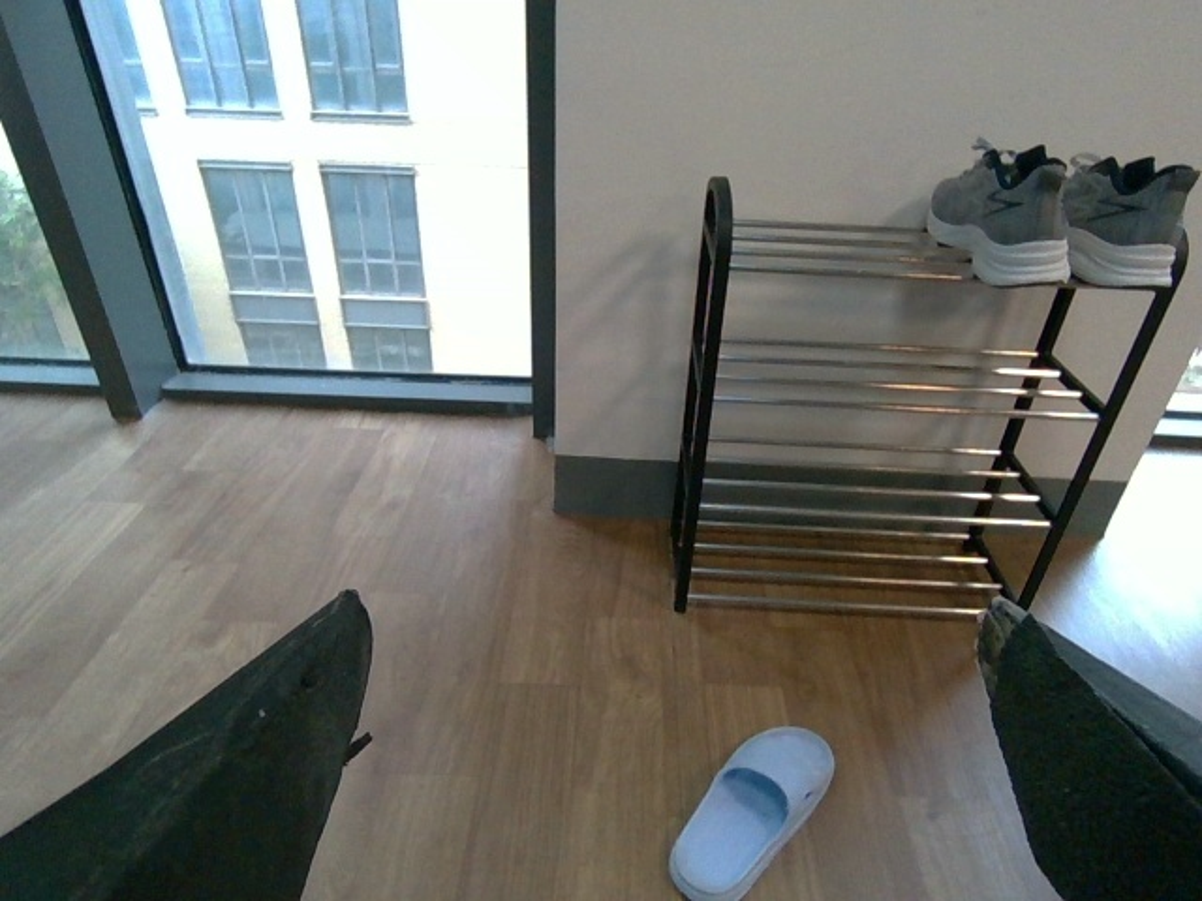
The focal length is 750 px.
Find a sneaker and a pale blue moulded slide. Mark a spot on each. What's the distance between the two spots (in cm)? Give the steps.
Sneaker: at (1000, 211), depth ~ 65.2 cm
Pale blue moulded slide: at (770, 787), depth ~ 68.9 cm
Difference in the image plane ~ 55.5 cm
Depth difference = 68.9 - 65.2 = 3.7 cm
Distance = sqrt(difference in the image plane**2 + depth difference**2) = sqrt(55.5**2 + 3.7**2) = 55.6 cm
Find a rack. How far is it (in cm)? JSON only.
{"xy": [757, 549], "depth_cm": 102.9}
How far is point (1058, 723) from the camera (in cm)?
8.2
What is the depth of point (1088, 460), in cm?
81.1
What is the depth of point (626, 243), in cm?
91.4
